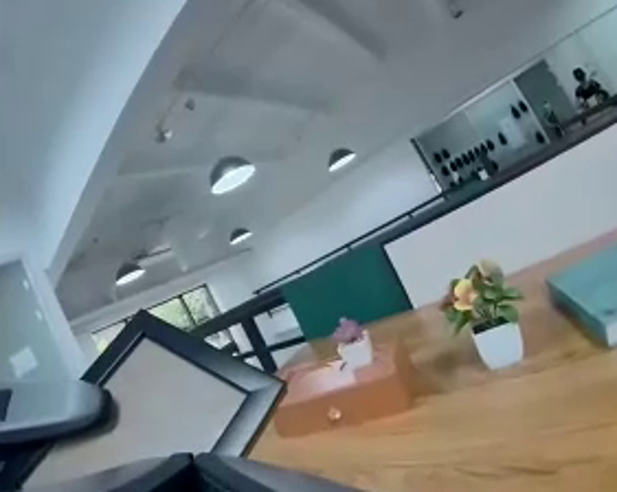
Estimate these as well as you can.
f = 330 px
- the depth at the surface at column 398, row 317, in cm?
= 96.1
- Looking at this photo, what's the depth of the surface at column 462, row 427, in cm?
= 39.2
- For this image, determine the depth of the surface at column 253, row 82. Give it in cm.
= 408.8
